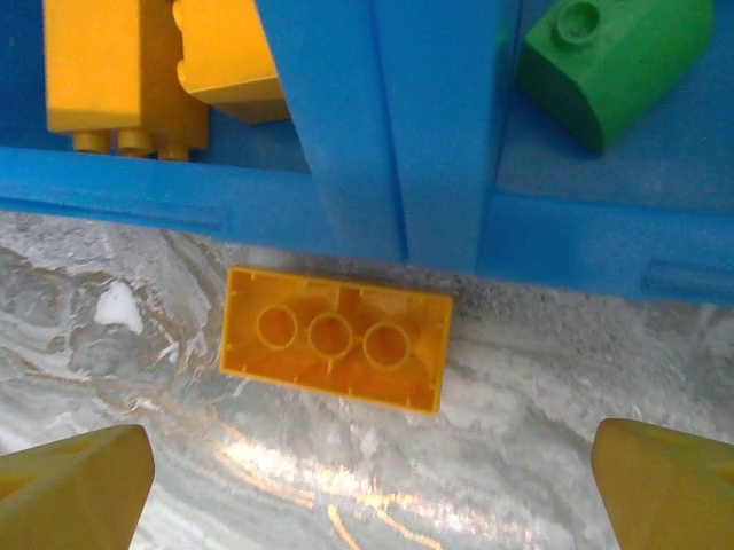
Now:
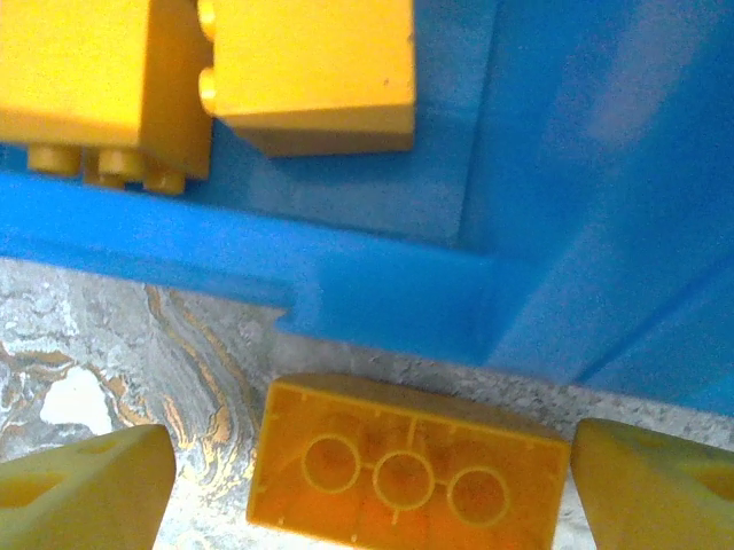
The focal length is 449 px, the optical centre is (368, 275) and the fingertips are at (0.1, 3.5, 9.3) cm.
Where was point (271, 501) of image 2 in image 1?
[236, 355]
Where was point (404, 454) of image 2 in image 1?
[328, 316]
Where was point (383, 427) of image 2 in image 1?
[313, 297]
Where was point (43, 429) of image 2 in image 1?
[97, 328]
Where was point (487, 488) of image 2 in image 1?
[394, 339]
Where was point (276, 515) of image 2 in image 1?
[241, 365]
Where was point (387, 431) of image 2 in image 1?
[316, 300]
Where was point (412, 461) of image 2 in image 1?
[335, 320]
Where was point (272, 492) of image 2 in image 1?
[237, 349]
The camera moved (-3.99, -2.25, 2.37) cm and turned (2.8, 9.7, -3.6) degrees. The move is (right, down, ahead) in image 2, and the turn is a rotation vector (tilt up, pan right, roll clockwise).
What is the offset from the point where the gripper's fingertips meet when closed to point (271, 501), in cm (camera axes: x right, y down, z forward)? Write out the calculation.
In image 1: (236, 355)
Lens distortion: small
Without the rotation = (236, 355) rotated by (-2.8, -9.7, 3.6) degrees = (140, 373)
Disparity in x = 140 - 271 = -131 px
Pixels from centre = 140 - 368 = -228 px
Depth = (focal length · move right - pixels from centre · move ahead) / disparity = (449 · (-3.99) - (-228) · 2.37) / (-131) = (-1791.51 - (-540.36)) / (-131) = -1251.15 / (-131) = 9.6 cm
Right of the camera = (x - centre x) · depth / focal length = (271 - 368) · 9.6 / 449 = -2.1 cm
Down from the camera = (y - centre y) · depth / focal length = (501 - 275) · 9.6 / 449 = 4.8 cm
From the fingertips = (right, down, depth) - fingertips = (-2.1, 4.8, 9.6) - (0.1, 3.5, 9.3) = (-2.2, 1.3, 0.3) cm
Between the fingers? maybe
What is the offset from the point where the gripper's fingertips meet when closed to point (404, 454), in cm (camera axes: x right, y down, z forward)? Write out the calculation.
In image 1: (328, 316)
Lens distortion: small
Without the rotation = (328, 316) rotated by (-2.8, -9.7, 3.6) degrees = (246, 335)
Disparity in x = 246 - 404 = -158 px
Pixels from centre = 246 - 368 = -122 px
Depth = (focal length · move right - pixels from centre · move ahead) / disparity = (449 · (-3.99) - (-122) · 2.37) / (-158) = (-1791.51 - (-289.14)) / (-158) = -1502.37 / (-158) = 9.5 cm
Right of the camera = (x - centre x) · depth / focal length = (404 - 368) · 9.5 / 449 = 0.8 cm
Down from the camera = (y - centre y) · depth / focal length = (454 - 275) · 9.5 / 449 = 3.8 cm
From the fingertips = (right, down, depth) - fingertips = (0.8, 3.8, 9.5) - (0.1, 3.5, 9.3) = (0.7, 0.3, 0.2) cm
Between the fingers? yes
